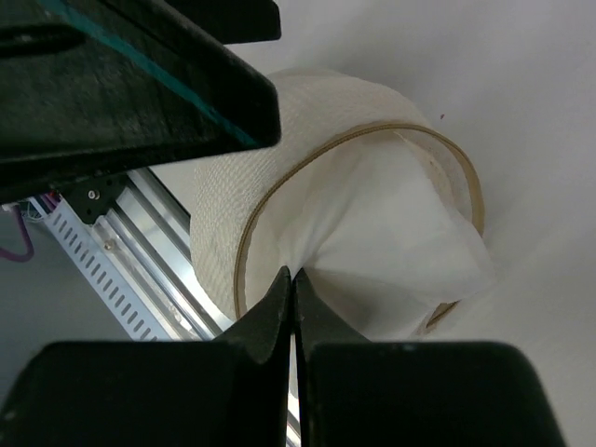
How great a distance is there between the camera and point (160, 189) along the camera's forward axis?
0.354 meters

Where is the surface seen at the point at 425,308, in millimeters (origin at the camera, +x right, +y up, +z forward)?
(46, -30, 129)

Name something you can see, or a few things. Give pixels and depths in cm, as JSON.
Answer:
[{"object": "plain white bra", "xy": [391, 234], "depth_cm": 12.4}]

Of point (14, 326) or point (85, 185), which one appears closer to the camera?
point (85, 185)

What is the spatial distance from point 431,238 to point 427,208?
0.010 metres

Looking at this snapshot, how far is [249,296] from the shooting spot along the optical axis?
0.506 feet

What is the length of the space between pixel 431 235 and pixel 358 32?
22.5cm

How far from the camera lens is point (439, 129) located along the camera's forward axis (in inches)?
10.56

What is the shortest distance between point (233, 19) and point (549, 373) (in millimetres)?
294

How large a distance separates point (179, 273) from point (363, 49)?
256mm

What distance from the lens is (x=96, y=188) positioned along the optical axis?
1.199ft

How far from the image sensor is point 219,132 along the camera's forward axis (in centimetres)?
6.5

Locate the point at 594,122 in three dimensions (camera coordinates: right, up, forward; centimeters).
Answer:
(19.6, 6.7, 23.6)

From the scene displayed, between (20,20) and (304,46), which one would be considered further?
(304,46)

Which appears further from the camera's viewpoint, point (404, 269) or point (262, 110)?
point (404, 269)

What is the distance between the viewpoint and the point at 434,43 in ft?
0.873

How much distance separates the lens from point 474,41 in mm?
257

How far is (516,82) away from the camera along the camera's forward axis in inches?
9.84
